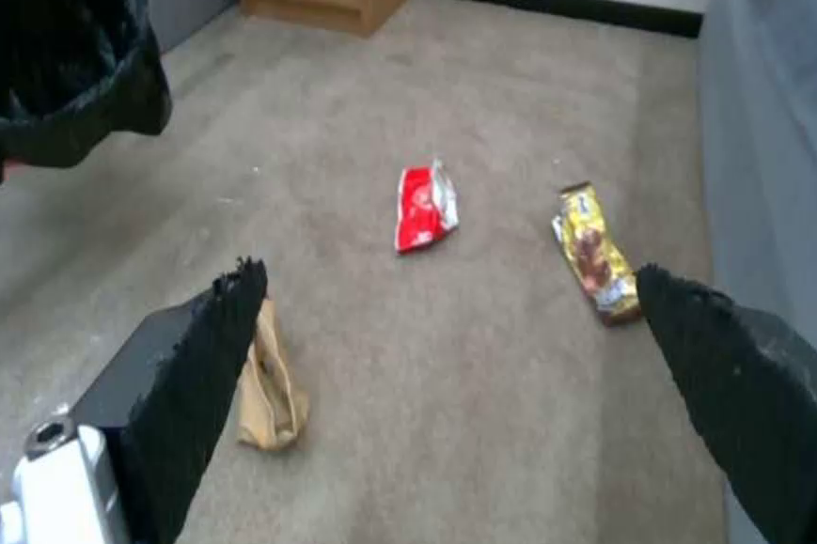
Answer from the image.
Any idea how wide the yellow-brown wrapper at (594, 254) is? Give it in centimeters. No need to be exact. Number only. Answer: 7
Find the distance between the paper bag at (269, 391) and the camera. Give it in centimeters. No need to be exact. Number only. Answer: 51
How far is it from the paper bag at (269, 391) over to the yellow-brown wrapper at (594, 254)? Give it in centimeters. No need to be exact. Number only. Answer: 49
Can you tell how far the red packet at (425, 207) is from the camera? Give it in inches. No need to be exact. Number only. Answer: 29
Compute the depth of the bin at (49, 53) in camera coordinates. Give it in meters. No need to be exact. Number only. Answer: 0.54
